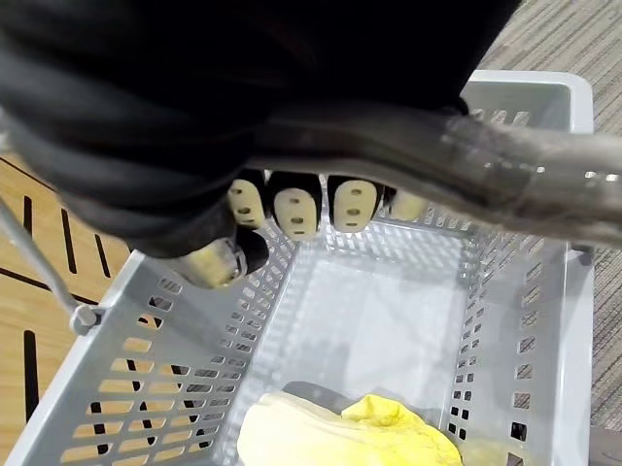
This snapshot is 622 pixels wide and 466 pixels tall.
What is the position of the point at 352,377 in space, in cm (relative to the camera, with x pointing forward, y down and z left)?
(31.9, 14.4, -5.3)

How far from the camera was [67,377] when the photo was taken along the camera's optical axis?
0.18m

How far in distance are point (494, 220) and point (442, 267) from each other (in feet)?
1.02

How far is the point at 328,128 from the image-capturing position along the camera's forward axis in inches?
2.45

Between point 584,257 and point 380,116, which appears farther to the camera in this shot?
point 584,257

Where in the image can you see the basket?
(166, 389)

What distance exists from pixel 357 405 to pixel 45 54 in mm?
327

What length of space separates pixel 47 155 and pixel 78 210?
0.043 ft

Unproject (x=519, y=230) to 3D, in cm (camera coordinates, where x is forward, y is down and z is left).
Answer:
(6.5, -0.3, -4.8)

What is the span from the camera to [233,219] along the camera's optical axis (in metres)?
0.09

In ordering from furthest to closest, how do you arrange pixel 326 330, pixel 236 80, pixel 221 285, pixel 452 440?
pixel 326 330 → pixel 452 440 → pixel 221 285 → pixel 236 80

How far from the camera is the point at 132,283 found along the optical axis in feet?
0.66

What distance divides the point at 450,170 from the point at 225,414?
355 millimetres

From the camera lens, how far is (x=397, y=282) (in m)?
0.35

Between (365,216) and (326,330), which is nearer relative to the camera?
(365,216)

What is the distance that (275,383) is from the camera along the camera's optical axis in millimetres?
336

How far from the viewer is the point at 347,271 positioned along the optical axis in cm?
37.7

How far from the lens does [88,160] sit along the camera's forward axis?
0.05 metres
